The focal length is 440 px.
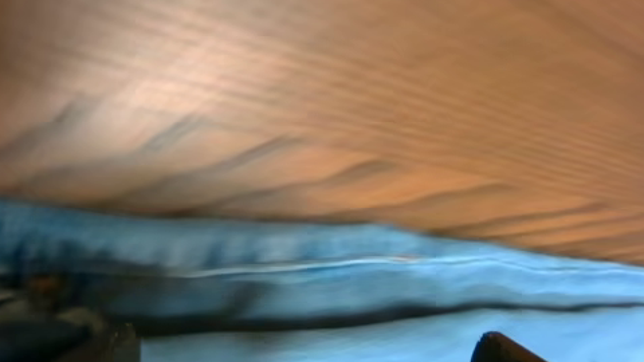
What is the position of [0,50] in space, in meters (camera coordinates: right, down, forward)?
(-0.083, -0.034, 0.110)

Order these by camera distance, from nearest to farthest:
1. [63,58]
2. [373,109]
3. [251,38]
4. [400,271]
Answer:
1. [63,58]
2. [251,38]
3. [373,109]
4. [400,271]

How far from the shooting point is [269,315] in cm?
16.9

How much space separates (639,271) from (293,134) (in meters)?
0.317

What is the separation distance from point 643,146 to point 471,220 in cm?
16.2

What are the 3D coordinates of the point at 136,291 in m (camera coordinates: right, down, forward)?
(-0.061, 0.036, 0.140)

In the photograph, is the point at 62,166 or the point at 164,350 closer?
the point at 62,166

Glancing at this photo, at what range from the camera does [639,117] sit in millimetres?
281

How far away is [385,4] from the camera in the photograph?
166mm

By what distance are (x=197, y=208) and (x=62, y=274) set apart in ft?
0.147

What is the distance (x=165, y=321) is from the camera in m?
0.147

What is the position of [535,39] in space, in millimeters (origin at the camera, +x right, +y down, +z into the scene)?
(103, -68, 214)

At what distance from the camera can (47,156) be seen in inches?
4.72

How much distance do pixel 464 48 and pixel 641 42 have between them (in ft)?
0.486

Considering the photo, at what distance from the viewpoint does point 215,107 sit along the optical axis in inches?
5.56

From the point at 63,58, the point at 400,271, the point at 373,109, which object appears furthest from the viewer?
the point at 400,271

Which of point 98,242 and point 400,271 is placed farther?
point 400,271

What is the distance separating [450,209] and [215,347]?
122 mm

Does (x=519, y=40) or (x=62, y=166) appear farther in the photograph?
(x=519, y=40)

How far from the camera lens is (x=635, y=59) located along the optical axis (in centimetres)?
26.3

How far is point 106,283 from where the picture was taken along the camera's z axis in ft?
0.441

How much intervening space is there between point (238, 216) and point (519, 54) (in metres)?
0.155

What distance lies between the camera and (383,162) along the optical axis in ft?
0.597
